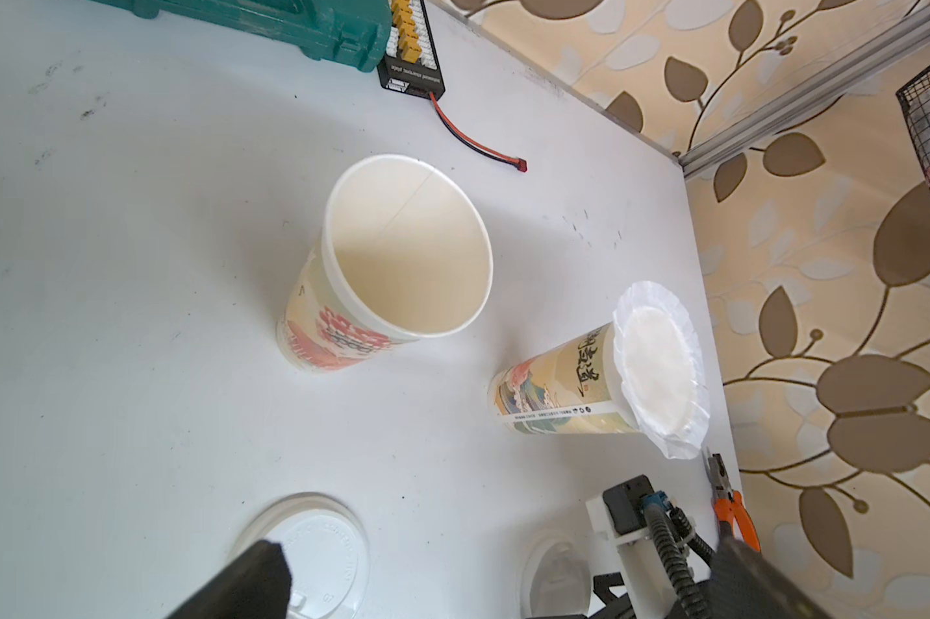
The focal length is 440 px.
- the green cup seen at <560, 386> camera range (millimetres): 329
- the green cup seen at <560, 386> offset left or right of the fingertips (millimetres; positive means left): -45
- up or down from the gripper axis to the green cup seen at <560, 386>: down
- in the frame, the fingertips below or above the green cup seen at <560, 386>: below
